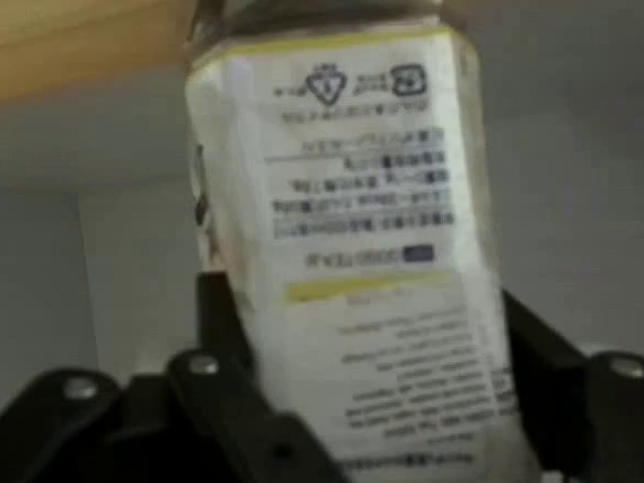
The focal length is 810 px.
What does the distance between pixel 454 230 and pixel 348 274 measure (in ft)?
0.065

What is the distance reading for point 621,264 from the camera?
46.5 cm

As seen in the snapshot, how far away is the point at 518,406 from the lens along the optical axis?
144mm

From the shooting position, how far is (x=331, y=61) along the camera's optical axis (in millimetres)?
142

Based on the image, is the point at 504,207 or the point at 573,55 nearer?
the point at 573,55

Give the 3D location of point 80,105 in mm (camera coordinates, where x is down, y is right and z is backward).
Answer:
(-47, -84, -272)

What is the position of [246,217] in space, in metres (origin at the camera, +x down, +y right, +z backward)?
(-0.004, -0.013, -0.139)

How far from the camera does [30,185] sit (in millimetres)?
452

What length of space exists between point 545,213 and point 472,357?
0.348 metres

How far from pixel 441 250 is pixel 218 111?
0.045 metres

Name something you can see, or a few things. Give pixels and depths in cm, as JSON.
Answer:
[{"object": "bottle", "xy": [346, 171], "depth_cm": 14.0}]

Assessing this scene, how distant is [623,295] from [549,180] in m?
0.073

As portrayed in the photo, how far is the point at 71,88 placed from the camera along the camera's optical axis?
0.249m

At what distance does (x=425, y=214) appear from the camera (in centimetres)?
14.2

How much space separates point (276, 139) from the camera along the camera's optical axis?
139mm

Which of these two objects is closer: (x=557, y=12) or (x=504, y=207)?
(x=557, y=12)

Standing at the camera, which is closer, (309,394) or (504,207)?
(309,394)

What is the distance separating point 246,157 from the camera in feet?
0.456
